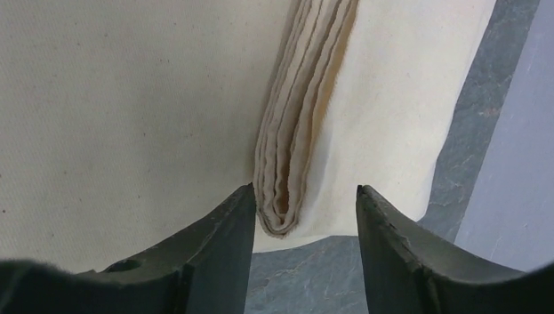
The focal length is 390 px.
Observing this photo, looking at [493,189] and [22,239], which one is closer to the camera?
[22,239]

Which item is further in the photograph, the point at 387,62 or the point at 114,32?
the point at 387,62

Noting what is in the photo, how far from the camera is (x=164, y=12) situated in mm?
138

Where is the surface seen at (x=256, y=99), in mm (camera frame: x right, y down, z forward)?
(-9, -27, 178)

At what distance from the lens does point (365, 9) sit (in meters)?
0.146

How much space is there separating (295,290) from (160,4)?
0.187 metres

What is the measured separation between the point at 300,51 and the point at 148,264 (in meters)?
0.103

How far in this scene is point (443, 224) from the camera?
40.5cm

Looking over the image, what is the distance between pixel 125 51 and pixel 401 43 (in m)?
0.116

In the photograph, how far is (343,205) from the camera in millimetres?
180

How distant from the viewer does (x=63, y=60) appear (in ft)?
0.404

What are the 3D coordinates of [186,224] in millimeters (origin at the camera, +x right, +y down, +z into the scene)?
(-39, 30, 174)

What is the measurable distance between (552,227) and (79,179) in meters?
0.478

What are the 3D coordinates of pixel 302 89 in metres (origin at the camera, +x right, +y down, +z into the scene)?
(0.011, -0.027, 0.152)

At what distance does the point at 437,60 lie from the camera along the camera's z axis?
200 millimetres

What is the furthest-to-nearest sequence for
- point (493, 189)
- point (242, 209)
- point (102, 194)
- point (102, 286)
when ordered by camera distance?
1. point (493, 189)
2. point (102, 194)
3. point (242, 209)
4. point (102, 286)

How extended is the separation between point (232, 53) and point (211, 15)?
1.8 cm

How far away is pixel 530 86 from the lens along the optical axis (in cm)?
43.1

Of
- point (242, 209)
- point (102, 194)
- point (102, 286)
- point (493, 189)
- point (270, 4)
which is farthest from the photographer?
point (493, 189)

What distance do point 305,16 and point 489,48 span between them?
27.7 centimetres

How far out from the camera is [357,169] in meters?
0.179

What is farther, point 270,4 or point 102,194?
point 270,4

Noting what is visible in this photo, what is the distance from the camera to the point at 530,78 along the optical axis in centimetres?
43.1
